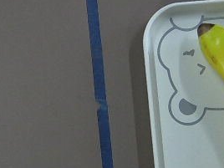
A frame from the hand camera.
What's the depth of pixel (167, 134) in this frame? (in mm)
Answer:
About 361 mm from the camera.
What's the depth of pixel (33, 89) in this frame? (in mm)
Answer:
About 343 mm from the camera.
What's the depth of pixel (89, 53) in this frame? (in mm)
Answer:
About 350 mm from the camera.
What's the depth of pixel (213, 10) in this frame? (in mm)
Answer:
About 364 mm from the camera.
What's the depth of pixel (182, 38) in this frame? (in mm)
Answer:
About 361 mm from the camera.
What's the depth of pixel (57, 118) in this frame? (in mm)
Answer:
About 347 mm from the camera.
